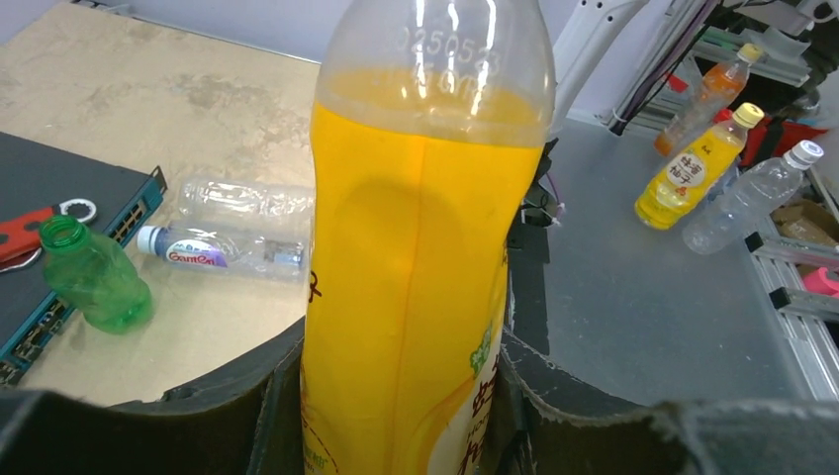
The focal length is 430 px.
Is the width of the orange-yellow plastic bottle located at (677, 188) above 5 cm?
Yes.
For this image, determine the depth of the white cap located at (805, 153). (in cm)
54.3
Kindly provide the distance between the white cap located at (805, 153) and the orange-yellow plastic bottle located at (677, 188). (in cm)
15.1
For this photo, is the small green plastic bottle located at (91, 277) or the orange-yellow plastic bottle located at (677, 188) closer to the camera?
small green plastic bottle
